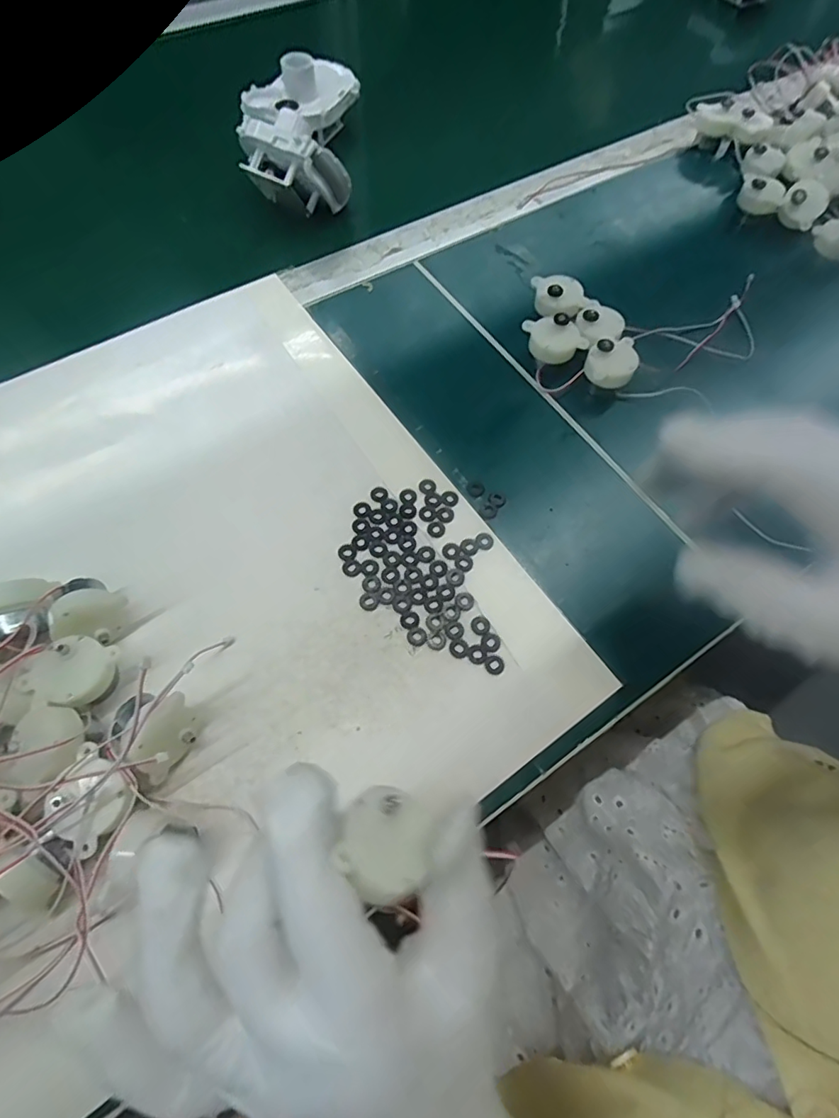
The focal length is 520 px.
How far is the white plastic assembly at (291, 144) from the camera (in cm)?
43.6
